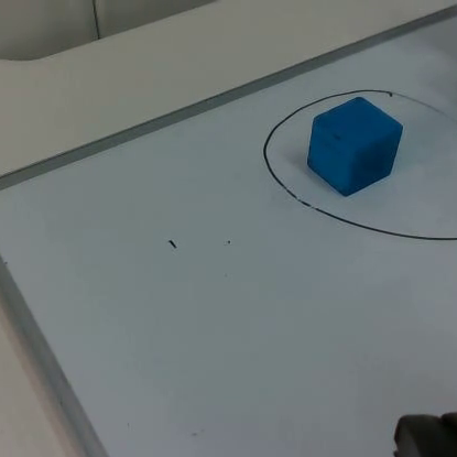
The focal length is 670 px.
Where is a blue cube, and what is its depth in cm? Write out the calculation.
Pixel: (355, 138)
Endpoints: (317, 116), (389, 173)
Size in pixels = √((389 − 317)² + (173 − 116)²) = 92 px
True size ≈ 7.8 cm
Depth = focal length × true size / size in pixels = 670 × 7.8 / 92 = 56.8 cm
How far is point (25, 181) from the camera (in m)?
0.585
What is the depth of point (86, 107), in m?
0.655
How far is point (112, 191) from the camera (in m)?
0.571
